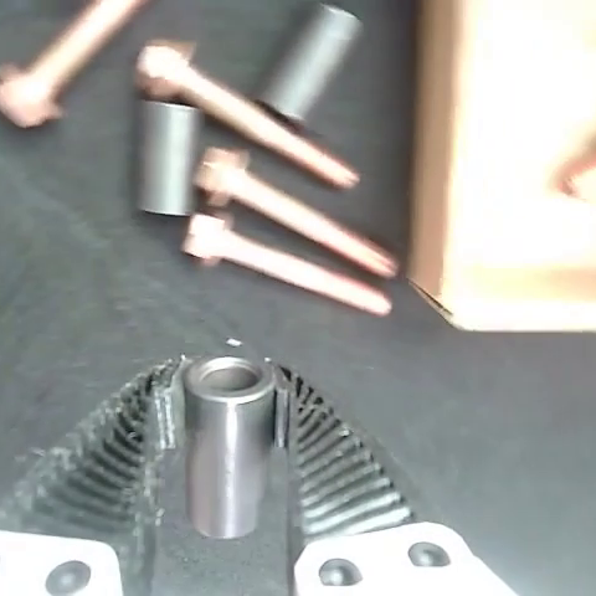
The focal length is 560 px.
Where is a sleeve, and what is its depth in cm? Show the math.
Pixel: (229, 448)
Opposite edges: (230, 358), (230, 538)
Size in the image = 538 − 358 = 180 px
Physical size ≈ 4.1 cm
Distance from the camera = focal length × physical size / size in the image = 560 × 4.1 / 180 = 12.8 cm
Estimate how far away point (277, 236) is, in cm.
21.3
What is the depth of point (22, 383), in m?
0.222
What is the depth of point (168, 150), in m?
0.192
